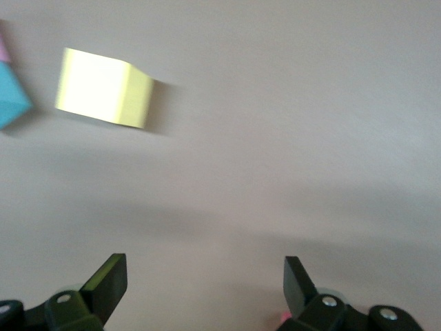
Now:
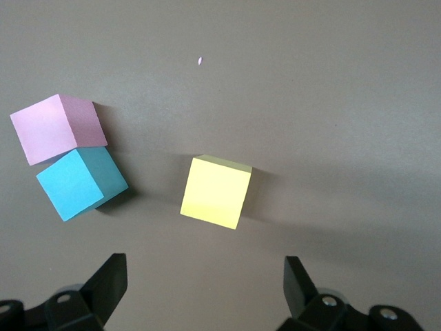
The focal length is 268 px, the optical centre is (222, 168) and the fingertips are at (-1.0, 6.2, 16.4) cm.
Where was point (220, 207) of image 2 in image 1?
[99, 100]
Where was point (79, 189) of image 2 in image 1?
out of view
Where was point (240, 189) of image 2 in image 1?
[118, 80]
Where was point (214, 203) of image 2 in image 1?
[94, 96]
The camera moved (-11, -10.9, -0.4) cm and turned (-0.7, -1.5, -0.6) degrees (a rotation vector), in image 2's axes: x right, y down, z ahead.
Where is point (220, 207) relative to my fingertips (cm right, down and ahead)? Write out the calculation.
Same point in image 1: (99, 100)
Lens distortion: small
With the camera's turn undone = (99, 100) rotated by (0.7, 1.5, 0.6) degrees = (108, 96)
Parallax in x = 108 − 220 = -112 px
Pixels from centre = 108 − 222 = -114 px
Depth = (focal length × move right − pixels from centre × move ahead) / parallax = (268 × (-11) − (-114) × (-0.4)) / (-112) = (-2948 − 45.6) / (-112) = -2993.6 / (-112) = 26.7 cm
Right of the camera = (x − centre x) × depth / focal length = (220 − 222) × 26.7 / 268 = -0.2 cm
Down from the camera = (y − centre y) × depth / focal length = (207 − 168) × 26.7 / 268 = 3.9 cm
From the fingertips = (right, down, depth) − fingertips = (-0.2, 3.9, 26.7) − (-1.0, 6.2, 16.4) = (0.8, -2.3, 10.3) cm
Would closing now pinch that exact spot? no
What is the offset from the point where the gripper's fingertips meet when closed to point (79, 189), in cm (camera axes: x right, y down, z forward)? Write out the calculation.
Same point in image 1: out of view, so can't triangulate
Depth by eye ≈ 28.8 cm
Right of the camera = (x − centre x) × depth / focal length = (79 − 222) × 28.8 / 268 = -15.4 cm
Down from the camera = (y − centre y) × depth / focal length = (189 − 168) × 28.8 / 268 = 2.3 cm
From the fingertips = (right, down, depth) − fingertips = (-15.4, 2.3, 28.8) − (-1.0, 6.2, 16.4) = (-14.4, -3.9, 12.4) cm
Would closing now pinch that exact spot? no
